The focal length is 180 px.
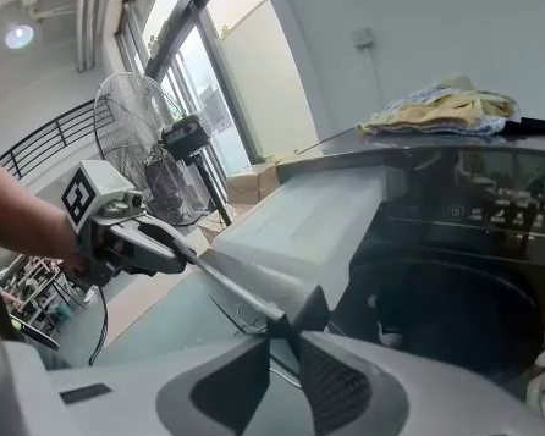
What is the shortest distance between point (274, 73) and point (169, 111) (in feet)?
6.99

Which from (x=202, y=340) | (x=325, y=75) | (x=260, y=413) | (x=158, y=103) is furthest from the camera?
(x=158, y=103)

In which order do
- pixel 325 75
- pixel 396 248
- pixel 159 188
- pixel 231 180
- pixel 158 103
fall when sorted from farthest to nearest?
pixel 159 188 → pixel 158 103 → pixel 231 180 → pixel 325 75 → pixel 396 248

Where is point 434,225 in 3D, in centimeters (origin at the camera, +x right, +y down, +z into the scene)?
(20.8, 0.4, 18.9)

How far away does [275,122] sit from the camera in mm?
1552

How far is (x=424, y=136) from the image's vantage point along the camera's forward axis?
21.0 centimetres

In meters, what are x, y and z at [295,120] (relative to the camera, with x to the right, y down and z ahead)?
(0.172, -0.786, 1.409)

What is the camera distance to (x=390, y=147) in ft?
0.66

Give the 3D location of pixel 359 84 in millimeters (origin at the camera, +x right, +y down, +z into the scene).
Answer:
(398, -645, 739)

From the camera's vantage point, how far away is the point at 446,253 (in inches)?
7.19

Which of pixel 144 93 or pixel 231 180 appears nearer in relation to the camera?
pixel 231 180

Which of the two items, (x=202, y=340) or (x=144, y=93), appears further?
(x=144, y=93)

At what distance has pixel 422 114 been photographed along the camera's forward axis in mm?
225

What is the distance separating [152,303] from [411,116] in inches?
87.73

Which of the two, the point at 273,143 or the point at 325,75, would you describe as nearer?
the point at 325,75

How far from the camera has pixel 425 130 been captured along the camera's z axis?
0.725 ft

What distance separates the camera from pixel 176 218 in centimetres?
360.4

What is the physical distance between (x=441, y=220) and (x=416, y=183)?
0.06m

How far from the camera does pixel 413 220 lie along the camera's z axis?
208 mm

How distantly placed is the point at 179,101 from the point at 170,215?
2.17 meters

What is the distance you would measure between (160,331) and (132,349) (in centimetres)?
34.3

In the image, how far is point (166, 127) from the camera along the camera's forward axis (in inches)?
29.22

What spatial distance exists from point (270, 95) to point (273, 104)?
0.07m
